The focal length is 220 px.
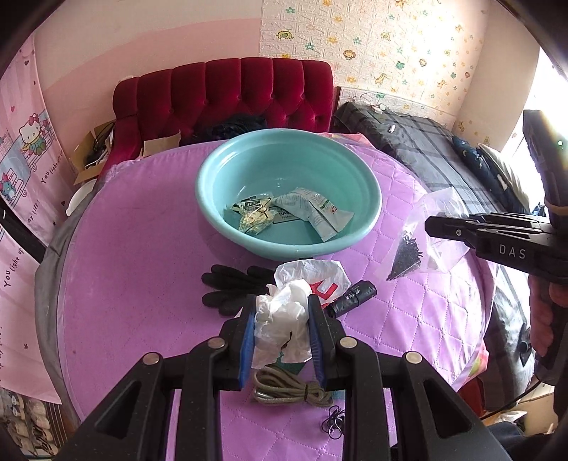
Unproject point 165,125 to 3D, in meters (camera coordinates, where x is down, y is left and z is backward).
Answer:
(-0.628, 0.599, -0.898)

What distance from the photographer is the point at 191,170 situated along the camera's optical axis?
0.424 meters

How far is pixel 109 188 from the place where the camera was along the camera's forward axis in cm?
37.2

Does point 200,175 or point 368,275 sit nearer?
point 200,175

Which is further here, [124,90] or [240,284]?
[124,90]

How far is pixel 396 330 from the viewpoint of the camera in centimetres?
27.4

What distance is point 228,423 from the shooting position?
19.9 cm

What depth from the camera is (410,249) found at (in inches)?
7.52

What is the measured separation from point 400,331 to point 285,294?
0.862 ft

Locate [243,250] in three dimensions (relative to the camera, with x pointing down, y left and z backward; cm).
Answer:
(0.7, 5.6, -33.4)

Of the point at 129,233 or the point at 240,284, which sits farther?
the point at 129,233

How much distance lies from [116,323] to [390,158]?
702 millimetres

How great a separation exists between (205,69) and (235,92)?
0.219 m

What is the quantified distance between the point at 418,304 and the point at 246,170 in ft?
1.241

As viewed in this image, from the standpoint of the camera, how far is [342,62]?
3.253 ft

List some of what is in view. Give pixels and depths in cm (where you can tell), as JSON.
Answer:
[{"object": "purple quilted cover", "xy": [135, 269], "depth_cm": 29.2}, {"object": "teal basin", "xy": [288, 193]}, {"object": "clear bag", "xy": [422, 235]}, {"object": "coiled olive cord", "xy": [289, 388]}, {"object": "crumpled white plastic bag", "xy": [285, 319], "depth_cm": 10.1}, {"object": "black roll", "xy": [351, 299], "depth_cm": 27.7}]

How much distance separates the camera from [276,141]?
37.5 centimetres

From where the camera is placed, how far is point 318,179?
0.403 meters
